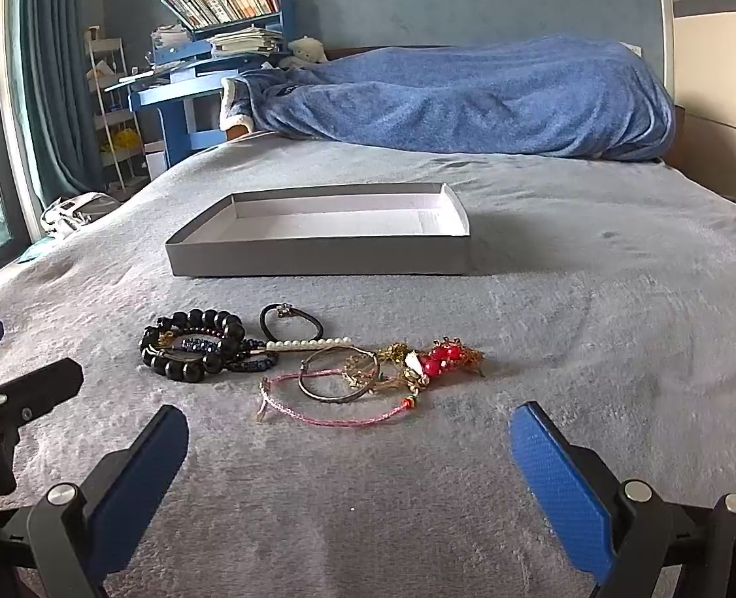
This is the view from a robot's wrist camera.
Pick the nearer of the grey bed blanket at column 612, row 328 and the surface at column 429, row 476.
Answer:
surface at column 429, row 476
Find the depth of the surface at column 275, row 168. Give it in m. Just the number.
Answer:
0.817
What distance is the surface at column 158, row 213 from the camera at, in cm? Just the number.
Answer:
57.1
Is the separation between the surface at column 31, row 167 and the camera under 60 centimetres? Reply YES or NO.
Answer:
NO
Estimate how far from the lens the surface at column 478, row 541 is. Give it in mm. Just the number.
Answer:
141
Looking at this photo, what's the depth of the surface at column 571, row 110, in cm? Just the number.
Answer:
89.7
